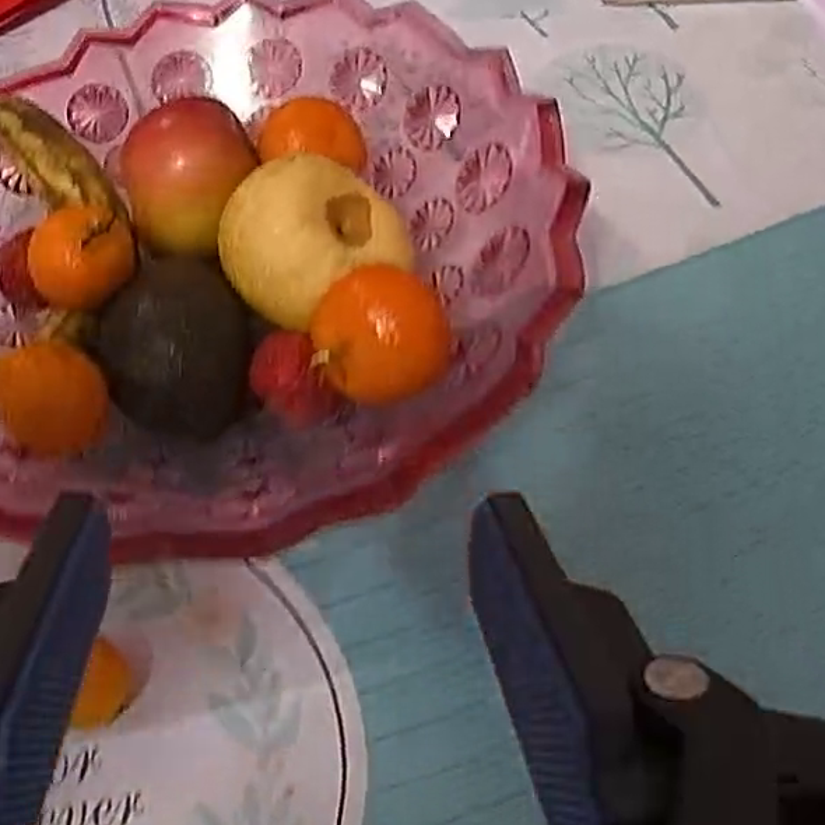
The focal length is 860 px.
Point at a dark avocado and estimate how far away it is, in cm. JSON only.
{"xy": [175, 362], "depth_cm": 28.5}
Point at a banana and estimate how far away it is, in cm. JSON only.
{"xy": [49, 153], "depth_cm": 35.0}
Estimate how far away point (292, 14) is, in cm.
38.4
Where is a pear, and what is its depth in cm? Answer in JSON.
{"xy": [308, 230], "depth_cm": 29.2}
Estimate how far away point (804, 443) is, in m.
0.277
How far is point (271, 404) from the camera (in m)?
0.288
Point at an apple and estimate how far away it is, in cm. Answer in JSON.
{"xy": [189, 174], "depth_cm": 33.2}
